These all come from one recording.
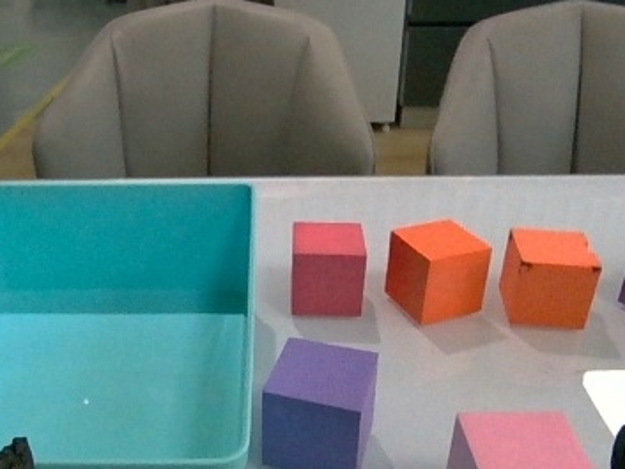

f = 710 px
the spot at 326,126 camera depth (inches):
39
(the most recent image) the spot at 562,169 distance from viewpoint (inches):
44
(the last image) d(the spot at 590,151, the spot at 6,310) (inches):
35
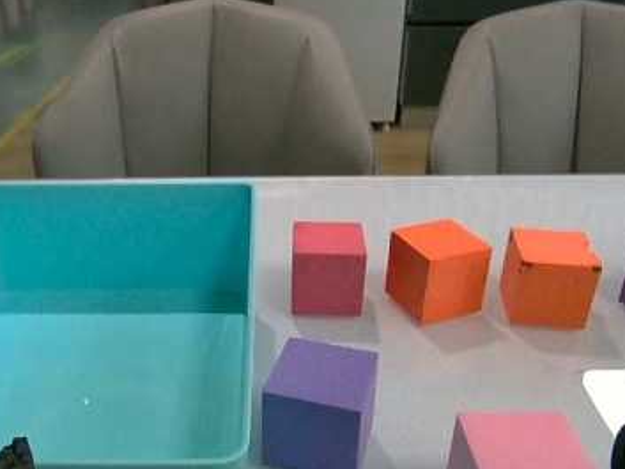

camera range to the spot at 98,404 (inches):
19
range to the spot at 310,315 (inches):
23
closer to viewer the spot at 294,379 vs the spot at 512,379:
spot at 294,379
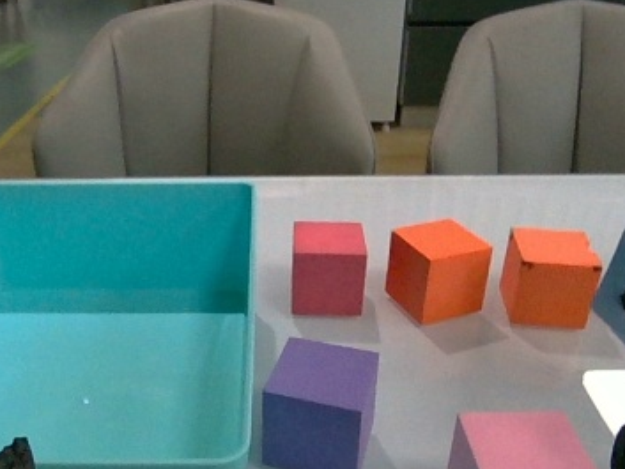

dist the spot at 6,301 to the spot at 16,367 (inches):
4
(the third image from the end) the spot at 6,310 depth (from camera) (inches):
23
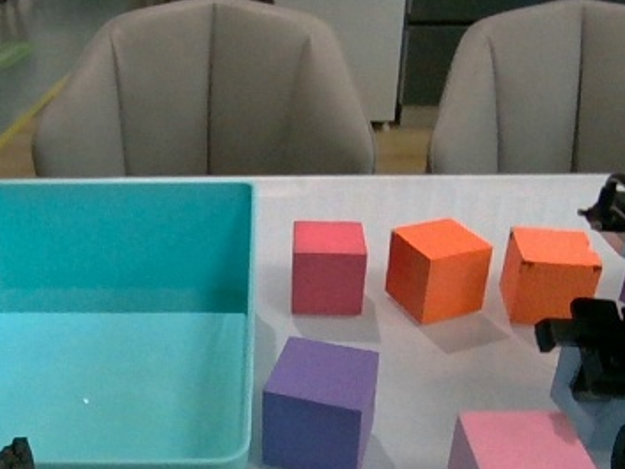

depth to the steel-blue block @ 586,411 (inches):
17
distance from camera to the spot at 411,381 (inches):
21
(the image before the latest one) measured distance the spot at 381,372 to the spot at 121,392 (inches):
8
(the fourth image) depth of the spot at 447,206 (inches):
33
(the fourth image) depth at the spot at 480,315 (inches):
24
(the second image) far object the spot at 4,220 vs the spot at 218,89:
spot at 218,89
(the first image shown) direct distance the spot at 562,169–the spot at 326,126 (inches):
15
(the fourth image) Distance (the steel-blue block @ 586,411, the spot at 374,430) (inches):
5
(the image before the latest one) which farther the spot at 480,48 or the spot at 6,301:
spot at 480,48
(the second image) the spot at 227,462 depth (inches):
12
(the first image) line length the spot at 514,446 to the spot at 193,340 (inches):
11
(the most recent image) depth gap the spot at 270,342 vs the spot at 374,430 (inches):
4
